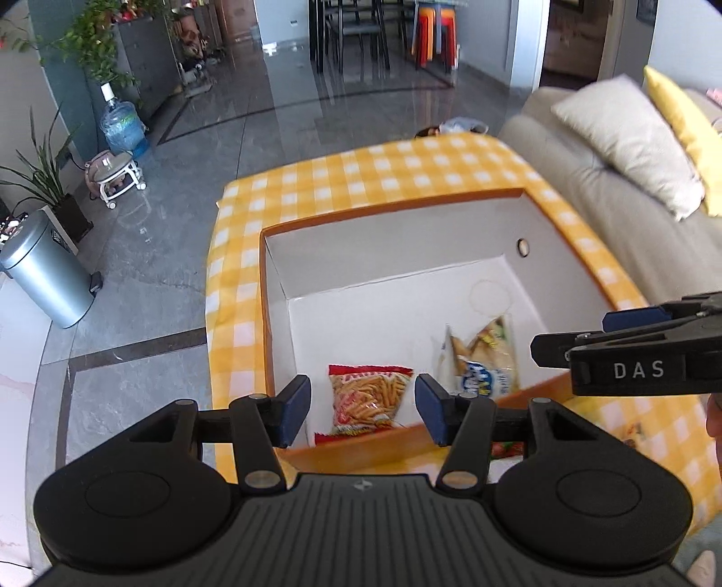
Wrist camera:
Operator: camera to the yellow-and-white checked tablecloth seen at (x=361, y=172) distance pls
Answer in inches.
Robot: 21.7 inches
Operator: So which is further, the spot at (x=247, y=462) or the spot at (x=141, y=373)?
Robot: the spot at (x=141, y=373)
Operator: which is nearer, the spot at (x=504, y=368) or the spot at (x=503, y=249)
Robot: the spot at (x=504, y=368)
